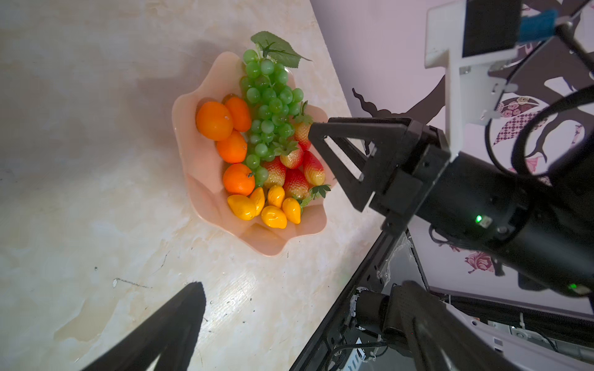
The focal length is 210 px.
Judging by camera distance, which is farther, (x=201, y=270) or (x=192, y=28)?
(x=192, y=28)

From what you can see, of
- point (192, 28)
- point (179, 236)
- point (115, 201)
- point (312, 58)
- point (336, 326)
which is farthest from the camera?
point (312, 58)

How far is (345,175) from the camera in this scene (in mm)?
170

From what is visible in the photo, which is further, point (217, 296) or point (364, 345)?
point (364, 345)

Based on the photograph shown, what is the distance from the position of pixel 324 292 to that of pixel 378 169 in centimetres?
30.8

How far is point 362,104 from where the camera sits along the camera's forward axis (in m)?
0.602

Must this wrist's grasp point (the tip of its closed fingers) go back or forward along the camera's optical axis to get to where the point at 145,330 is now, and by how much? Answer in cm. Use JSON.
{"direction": "back", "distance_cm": 2.7}

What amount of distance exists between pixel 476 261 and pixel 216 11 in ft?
2.609

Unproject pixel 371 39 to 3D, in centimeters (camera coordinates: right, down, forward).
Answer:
(18.5, -33.1, 52.9)

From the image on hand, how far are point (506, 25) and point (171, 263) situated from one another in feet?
1.091

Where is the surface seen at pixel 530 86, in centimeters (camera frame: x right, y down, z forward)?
(43.8, -16.3, 39.2)

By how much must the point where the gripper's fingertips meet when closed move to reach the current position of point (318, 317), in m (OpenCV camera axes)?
(0.035, 0.179, 0.269)

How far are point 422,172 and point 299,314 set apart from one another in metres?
0.308

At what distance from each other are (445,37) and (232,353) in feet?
1.195

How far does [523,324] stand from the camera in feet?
1.647

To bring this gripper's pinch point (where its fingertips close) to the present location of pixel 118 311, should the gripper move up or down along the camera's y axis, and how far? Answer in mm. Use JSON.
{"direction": "down", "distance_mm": 70}

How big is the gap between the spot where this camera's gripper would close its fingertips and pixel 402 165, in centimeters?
10.3

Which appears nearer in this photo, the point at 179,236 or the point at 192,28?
the point at 179,236

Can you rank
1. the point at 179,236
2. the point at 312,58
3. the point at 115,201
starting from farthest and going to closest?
1. the point at 312,58
2. the point at 179,236
3. the point at 115,201

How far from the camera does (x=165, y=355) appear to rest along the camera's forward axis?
7.9 centimetres

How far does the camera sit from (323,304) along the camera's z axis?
0.377 m

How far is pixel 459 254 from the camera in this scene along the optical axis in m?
0.579

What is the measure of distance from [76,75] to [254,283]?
0.981 feet

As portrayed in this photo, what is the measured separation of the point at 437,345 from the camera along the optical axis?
0.069 m

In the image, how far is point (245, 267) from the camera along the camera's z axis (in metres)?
0.292

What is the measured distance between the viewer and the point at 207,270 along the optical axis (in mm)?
259

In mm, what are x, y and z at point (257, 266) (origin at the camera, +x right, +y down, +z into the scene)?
(-60, 121, 304)
